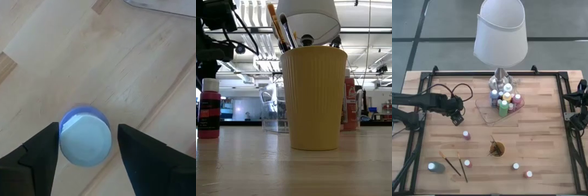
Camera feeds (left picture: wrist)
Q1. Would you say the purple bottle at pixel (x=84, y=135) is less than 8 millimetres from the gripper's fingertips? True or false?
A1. False.

